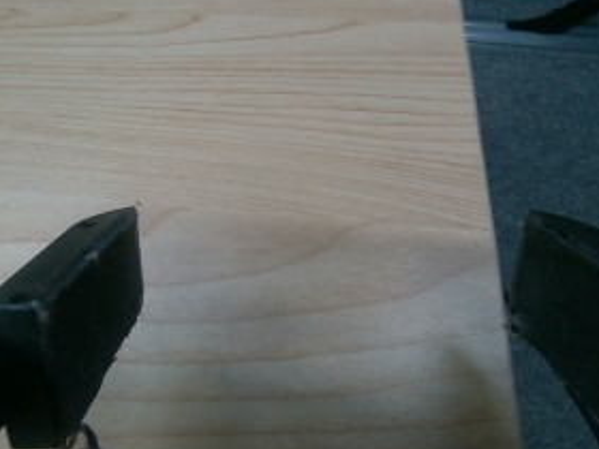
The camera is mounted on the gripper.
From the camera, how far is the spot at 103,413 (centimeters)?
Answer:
About 11.0 cm
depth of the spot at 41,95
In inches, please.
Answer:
About 6.6 in
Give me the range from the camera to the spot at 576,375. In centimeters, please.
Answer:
About 8.1 cm
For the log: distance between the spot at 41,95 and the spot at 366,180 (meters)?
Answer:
About 0.125 m
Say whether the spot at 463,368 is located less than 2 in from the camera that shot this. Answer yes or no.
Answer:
No
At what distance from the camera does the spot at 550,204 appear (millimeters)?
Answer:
About 896 mm
